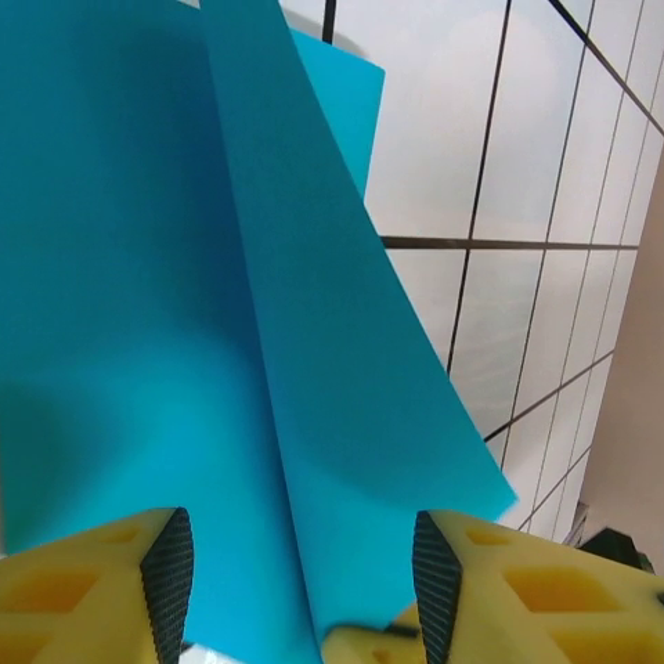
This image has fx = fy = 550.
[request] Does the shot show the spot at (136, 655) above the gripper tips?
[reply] no
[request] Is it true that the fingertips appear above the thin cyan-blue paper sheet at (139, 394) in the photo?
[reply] no
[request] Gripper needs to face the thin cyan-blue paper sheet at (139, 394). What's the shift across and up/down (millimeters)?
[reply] left by 32; up by 14
